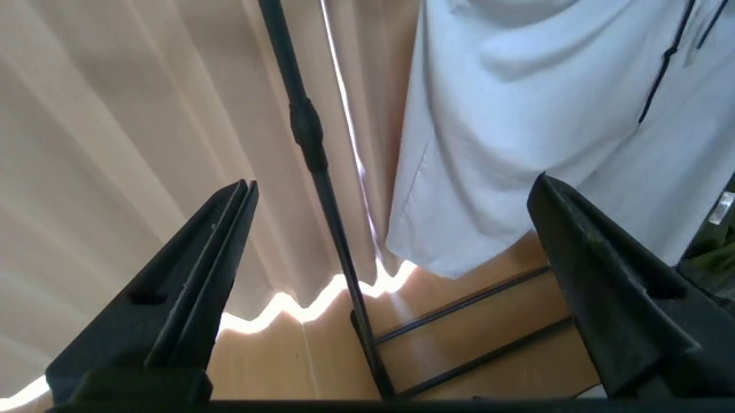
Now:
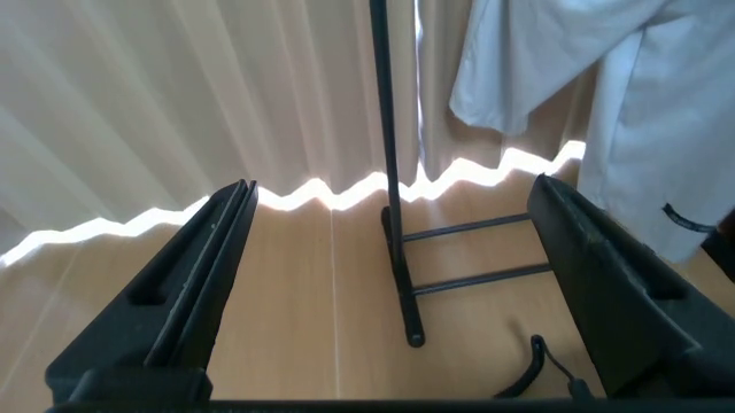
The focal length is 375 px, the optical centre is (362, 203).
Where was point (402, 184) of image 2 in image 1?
[364, 283]
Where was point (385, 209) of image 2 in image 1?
[353, 311]
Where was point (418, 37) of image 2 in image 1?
[361, 173]
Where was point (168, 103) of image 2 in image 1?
[122, 268]
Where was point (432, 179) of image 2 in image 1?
[392, 274]
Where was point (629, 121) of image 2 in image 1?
hidden
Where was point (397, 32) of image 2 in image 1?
[341, 172]
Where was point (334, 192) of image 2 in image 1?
[302, 306]
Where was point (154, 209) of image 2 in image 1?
hidden
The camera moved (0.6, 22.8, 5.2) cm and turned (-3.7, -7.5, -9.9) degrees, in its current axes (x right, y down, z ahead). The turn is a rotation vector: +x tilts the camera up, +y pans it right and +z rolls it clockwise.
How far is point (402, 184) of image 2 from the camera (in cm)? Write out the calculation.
Same point in image 1: (364, 283)
Lens distortion: small
Without the rotation = (364, 283) rotated by (3.7, 7.5, 9.9) degrees = (401, 262)
Disparity in y = 262 − 184 = 78 px
Pixels from centre = 262 − 203 = 59 px
Depth = (focal length × move down − pixels from centre × move ahead) ÷ disparity = (375 × 22.8 − 59 × 5.2) ÷ 78 = (8550 − 306.8) ÷ 78 = 8243.2 ÷ 78 = 105.7 cm
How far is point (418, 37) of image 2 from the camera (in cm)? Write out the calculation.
Same point in image 1: (361, 173)
Lens distortion: small
Without the rotation = (361, 173) rotated by (3.7, 7.5, 9.9) degrees = (418, 153)
Disparity in y = 153 − 37 = 116 px
Pixels from centre = 153 − 203 = -50 px
Depth = (focal length × move down − pixels from centre × move ahead) ÷ disparity = (375 × 22.8 − (-50) × 5.2) ÷ 116 = (8550 − (-260)) ÷ 116 = 8810 ÷ 116 = 75.9 cm
